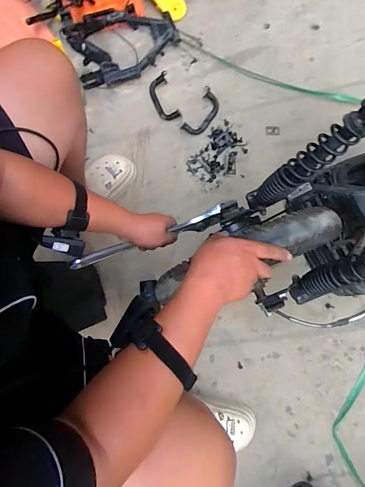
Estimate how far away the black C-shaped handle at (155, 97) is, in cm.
105.4
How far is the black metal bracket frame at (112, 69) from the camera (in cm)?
107.3
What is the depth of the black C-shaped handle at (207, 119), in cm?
104.2
